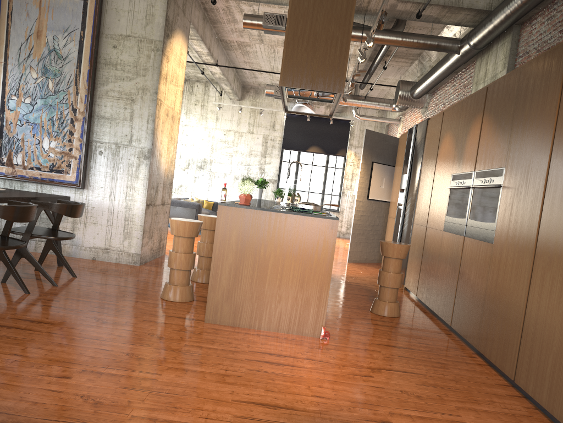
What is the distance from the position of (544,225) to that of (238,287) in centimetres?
288

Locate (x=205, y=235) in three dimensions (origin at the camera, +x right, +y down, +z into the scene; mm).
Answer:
(-1095, 119, 7060)

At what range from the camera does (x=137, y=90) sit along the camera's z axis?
24.8 ft

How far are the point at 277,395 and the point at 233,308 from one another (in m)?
1.67

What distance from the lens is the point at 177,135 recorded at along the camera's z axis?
9.01m

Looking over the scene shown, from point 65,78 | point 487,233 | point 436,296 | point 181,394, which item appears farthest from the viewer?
point 65,78

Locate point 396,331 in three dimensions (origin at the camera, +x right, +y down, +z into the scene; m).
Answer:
(1.35, 1.22, 5.72)

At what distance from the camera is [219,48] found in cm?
1325

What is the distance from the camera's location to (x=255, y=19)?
8542mm

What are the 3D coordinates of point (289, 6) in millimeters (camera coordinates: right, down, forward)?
(80, -2214, 4893)

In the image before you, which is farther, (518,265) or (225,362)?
(518,265)

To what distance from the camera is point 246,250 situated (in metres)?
5.02

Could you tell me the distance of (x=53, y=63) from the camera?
296 inches

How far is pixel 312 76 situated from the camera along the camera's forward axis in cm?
493

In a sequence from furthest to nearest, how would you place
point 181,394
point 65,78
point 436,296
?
point 65,78 → point 436,296 → point 181,394

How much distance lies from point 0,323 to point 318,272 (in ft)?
9.72

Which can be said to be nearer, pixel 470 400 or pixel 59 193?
pixel 470 400

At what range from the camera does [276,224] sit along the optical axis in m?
4.98

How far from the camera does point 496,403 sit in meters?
3.86

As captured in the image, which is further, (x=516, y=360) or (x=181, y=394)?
(x=516, y=360)

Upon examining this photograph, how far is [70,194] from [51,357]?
4604mm

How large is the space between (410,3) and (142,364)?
22.5ft

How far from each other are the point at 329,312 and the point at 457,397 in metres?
2.52
